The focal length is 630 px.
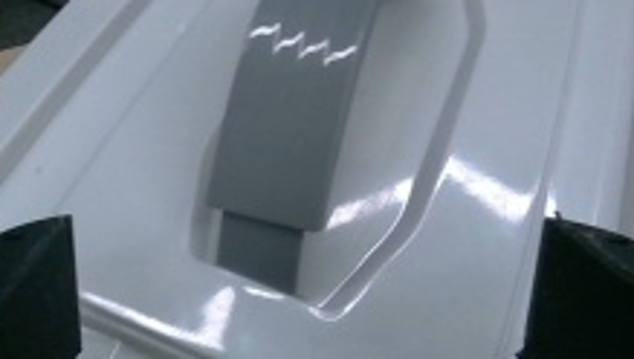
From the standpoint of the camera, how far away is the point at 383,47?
0.581 feet

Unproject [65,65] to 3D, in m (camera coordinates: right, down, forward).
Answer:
(-0.066, -0.030, 0.161)

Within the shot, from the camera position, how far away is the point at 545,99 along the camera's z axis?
0.563 feet

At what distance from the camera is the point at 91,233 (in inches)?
5.33

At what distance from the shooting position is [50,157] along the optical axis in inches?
5.79

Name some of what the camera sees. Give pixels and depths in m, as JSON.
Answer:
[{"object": "lid", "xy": [565, 151], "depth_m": 0.163}, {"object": "handle", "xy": [325, 65], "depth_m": 0.126}]

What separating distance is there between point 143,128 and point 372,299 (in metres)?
0.070

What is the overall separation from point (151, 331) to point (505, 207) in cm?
8.4

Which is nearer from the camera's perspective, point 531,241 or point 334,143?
point 334,143

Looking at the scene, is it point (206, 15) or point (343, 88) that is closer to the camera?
point (343, 88)

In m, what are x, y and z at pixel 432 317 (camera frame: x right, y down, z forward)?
(0.024, 0.029, 0.132)

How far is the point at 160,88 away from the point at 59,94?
0.085ft

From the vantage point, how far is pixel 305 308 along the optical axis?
12.9 cm

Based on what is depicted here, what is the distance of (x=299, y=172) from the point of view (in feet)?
0.402

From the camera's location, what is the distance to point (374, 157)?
153 millimetres

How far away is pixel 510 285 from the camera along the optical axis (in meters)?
0.138

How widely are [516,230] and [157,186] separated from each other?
8.2 centimetres

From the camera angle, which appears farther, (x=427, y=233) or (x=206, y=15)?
(x=206, y=15)
